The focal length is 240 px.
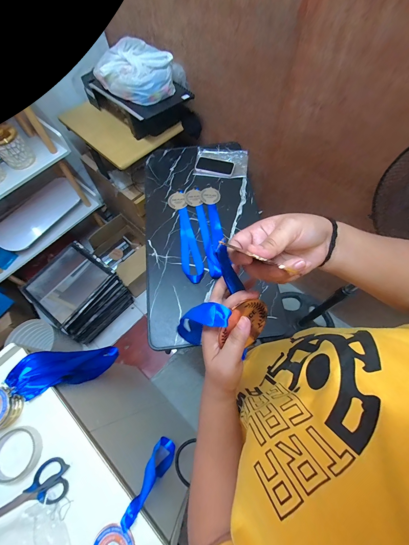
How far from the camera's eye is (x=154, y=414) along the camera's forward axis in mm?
997

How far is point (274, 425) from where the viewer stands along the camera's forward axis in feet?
0.805

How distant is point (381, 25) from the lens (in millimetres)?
564

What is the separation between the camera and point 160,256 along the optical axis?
80.0 cm

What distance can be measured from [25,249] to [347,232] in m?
1.344

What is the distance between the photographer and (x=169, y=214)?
881 mm

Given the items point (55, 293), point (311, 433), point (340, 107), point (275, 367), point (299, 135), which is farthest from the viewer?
point (55, 293)

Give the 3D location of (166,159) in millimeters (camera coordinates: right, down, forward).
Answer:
(-156, -469, 1000)

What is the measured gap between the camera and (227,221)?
0.853m

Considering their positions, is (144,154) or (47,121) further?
(47,121)

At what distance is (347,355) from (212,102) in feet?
3.661

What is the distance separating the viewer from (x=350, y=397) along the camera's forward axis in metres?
0.225

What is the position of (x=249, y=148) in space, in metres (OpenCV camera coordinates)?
(0.193, -0.536, 1.041)

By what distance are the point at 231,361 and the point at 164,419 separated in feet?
3.176

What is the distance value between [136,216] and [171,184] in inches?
14.99

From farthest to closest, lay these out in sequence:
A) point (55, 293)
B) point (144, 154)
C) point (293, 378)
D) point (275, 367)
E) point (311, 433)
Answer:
point (55, 293) > point (144, 154) > point (275, 367) > point (293, 378) > point (311, 433)

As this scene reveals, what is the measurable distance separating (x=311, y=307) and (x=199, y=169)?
39.06 inches

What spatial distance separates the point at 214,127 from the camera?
42.75 inches

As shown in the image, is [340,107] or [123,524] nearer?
[123,524]

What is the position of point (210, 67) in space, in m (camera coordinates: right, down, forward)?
(0.024, -0.781, 0.919)

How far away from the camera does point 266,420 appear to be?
255 mm

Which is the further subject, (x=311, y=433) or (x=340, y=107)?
(x=340, y=107)

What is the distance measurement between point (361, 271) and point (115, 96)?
1.093 meters
